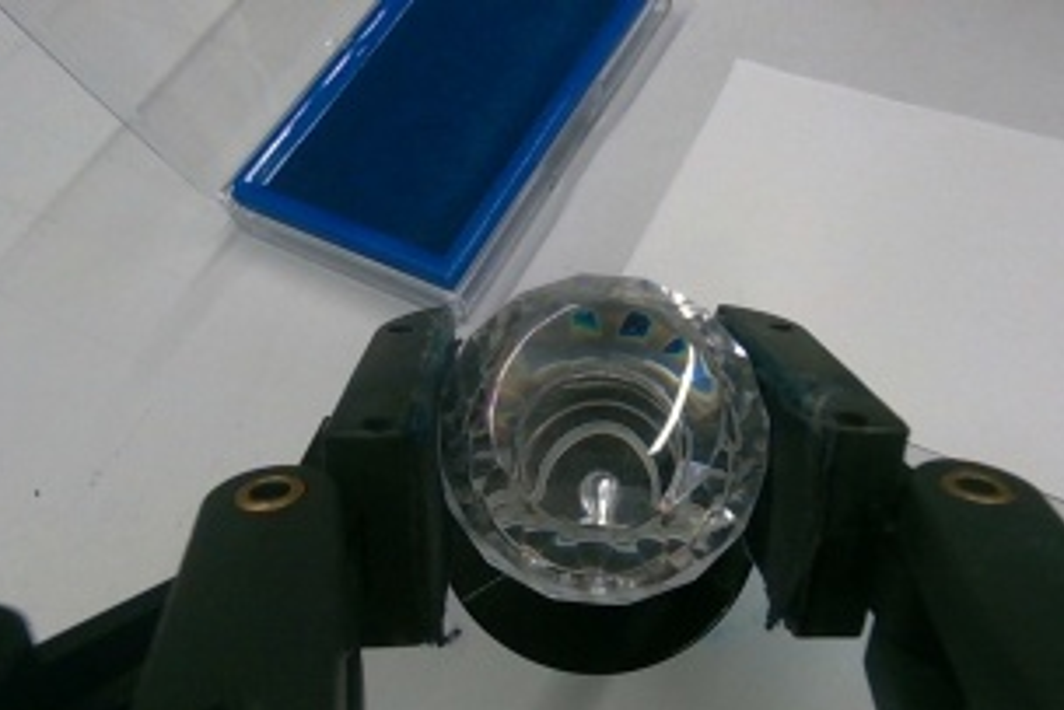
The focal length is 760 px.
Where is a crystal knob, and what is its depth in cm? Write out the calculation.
Location: (603, 417)
Edges: (603, 278), (603, 603)
Size in the image = 603 - 278 = 325 px
Real size ≈ 4.3 cm
Depth = focal length · real size / size in the image = 760 · 4.3 / 325 = 10.1 cm
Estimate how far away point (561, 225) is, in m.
0.226
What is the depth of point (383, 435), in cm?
8.1
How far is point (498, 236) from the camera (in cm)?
21.3
